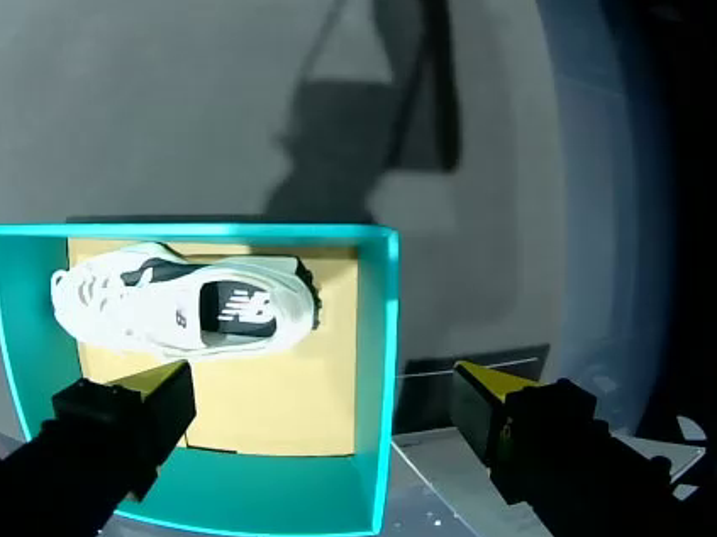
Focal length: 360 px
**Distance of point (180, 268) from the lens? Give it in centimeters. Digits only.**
29.1

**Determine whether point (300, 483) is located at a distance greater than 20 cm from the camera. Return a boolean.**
true

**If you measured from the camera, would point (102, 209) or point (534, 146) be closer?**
point (102, 209)

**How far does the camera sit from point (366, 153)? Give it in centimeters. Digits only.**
38.0

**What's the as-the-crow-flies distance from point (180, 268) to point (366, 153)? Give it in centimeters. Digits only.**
22.9

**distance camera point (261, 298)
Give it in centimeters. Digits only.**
33.1

